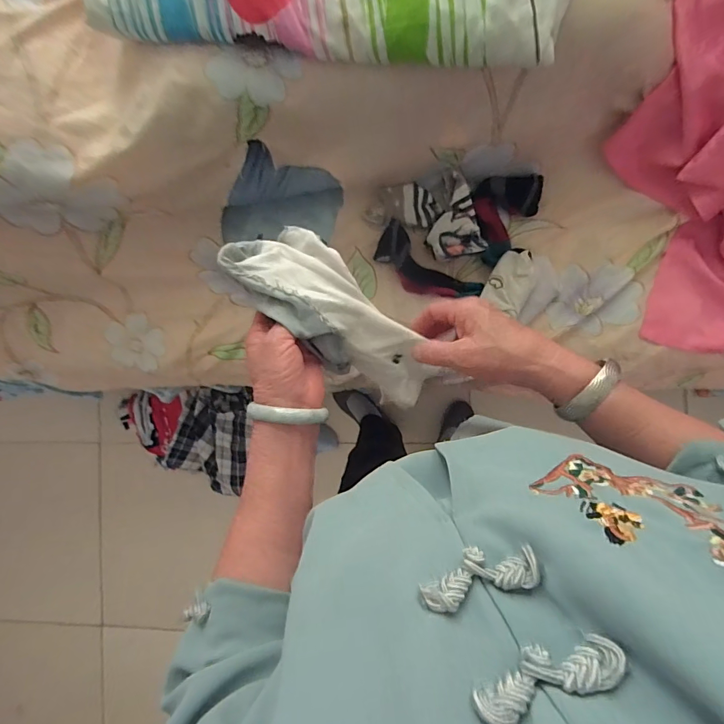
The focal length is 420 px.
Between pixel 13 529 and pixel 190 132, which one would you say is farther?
pixel 13 529

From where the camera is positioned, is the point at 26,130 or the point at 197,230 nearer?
the point at 26,130

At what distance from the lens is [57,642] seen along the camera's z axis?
1.319m

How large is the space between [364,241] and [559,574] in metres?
0.639

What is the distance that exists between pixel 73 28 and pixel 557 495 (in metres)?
0.765

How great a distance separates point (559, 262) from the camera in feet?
2.307

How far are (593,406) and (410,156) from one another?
47.4cm

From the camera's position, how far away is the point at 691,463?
0.973 feet

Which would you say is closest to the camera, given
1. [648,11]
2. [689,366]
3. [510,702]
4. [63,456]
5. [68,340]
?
[510,702]

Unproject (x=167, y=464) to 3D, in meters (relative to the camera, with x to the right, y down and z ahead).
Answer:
(-0.560, 0.294, 1.214)

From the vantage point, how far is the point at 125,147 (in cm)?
54.7

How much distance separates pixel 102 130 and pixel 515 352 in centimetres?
60.1

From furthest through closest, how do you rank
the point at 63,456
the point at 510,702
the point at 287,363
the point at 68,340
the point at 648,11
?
the point at 63,456 > the point at 68,340 > the point at 648,11 > the point at 287,363 > the point at 510,702

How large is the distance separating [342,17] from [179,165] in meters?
0.286

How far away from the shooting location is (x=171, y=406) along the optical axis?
1182 millimetres

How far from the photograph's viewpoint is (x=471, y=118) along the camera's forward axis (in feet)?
1.931

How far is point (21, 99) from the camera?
525 millimetres

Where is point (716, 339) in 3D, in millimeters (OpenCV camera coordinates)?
(548, -35, 652)

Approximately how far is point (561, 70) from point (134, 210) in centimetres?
61.9

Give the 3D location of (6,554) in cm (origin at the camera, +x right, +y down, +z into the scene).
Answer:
(-111.1, 60.2, 131.9)

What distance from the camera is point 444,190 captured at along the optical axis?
0.714 metres

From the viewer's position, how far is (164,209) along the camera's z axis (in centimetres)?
67.0

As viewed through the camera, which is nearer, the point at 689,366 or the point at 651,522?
the point at 651,522
